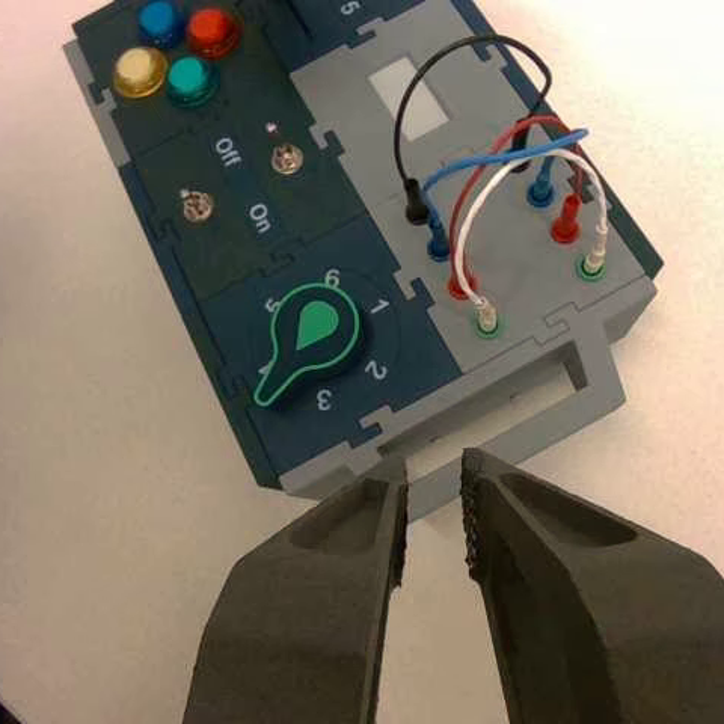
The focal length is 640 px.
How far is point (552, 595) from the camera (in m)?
0.08
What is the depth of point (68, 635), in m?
0.38
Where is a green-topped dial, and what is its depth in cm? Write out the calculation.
Position in the image: (305, 349)
Edge pixels: (278, 305), (315, 371)
Size in the image = √((315 - 278)² + (371 - 305)²) = 76 px
Physical size ≈ 3.7 cm
Distance from the camera = focal length × physical size / size in the image = 640 × 3.7 / 76 = 31.2 cm
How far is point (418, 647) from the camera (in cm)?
35.5
